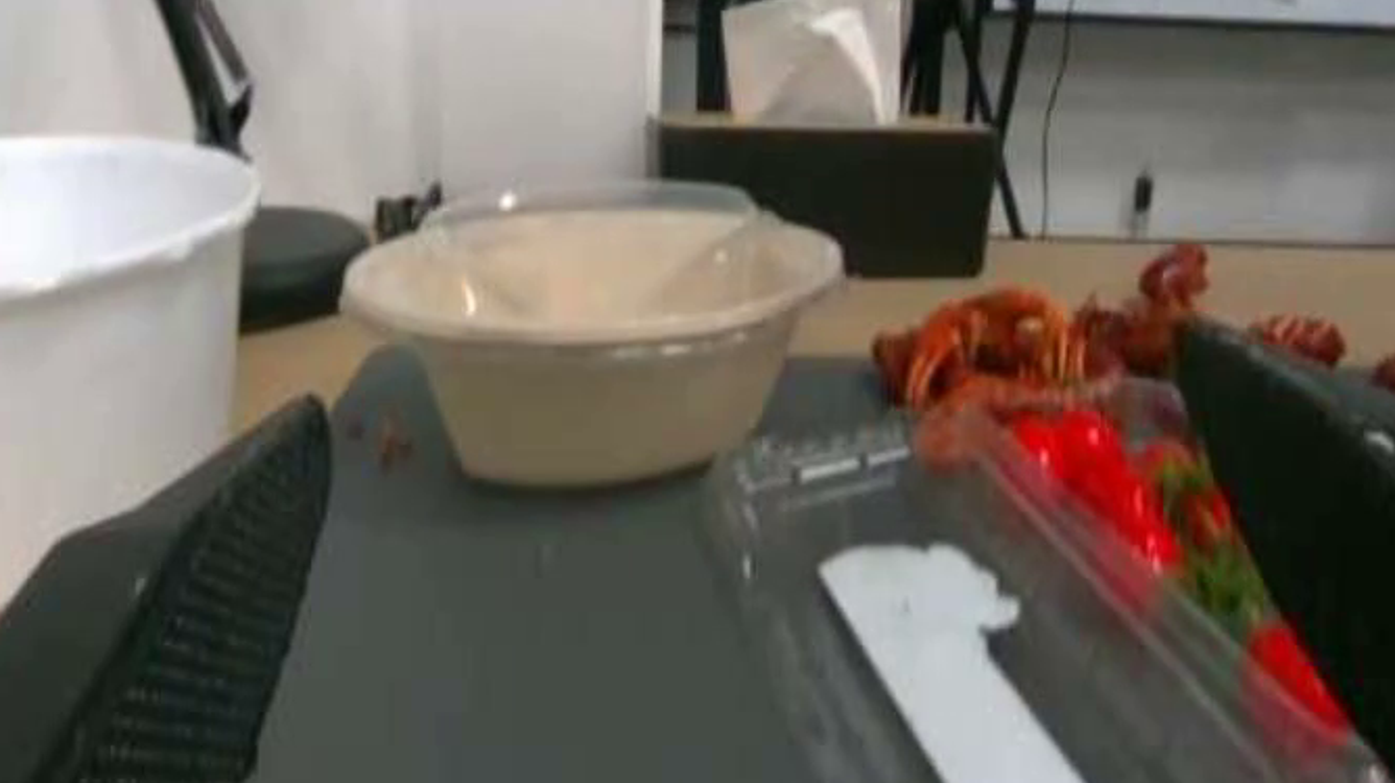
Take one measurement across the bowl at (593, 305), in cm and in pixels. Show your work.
True size ≈ 13.2 cm
Opposite edges: (586, 189), (606, 483)
Size in pixels = sqrt((606 - 586)^2 + (483 - 189)^2) = 295 px
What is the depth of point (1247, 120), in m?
2.838
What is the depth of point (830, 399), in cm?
50.3
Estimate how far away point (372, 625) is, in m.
0.332
